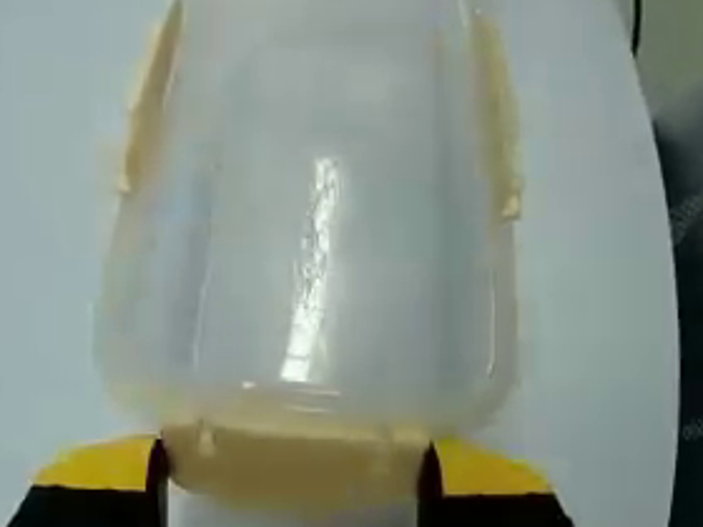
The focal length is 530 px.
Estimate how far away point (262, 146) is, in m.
0.213
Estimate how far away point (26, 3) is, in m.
0.312
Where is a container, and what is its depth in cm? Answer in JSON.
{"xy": [310, 264], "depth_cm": 19.1}
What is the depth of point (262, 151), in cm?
21.2
